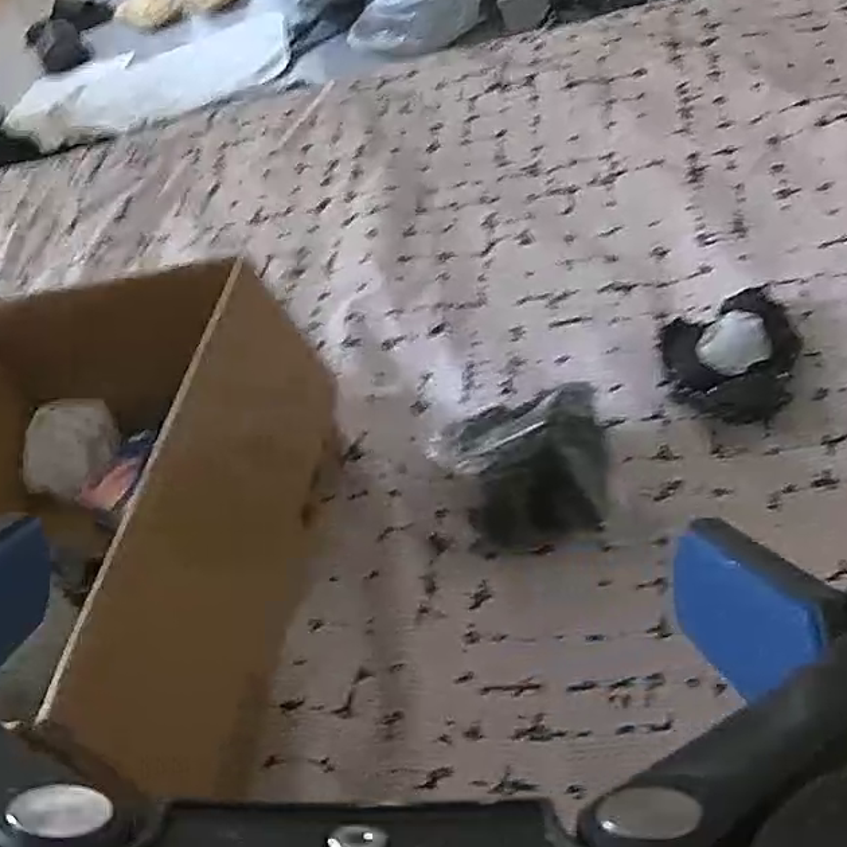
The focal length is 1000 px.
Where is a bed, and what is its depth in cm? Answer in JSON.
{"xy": [799, 202], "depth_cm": 42.8}
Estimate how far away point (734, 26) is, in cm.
54.7
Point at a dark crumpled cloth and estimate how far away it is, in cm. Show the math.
Position in the image: (533, 457)
Opposite edges: (470, 489), (607, 450)
Size in the image = √((607 - 470)² + (489 - 450)²) = 142 px
Real size ≈ 5.1 cm
Distance from the camera = focal length × real size / size in the image = 1000 × 5.1 / 142 = 35.9 cm
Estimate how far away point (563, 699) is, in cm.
29.7
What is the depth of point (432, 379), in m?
0.44
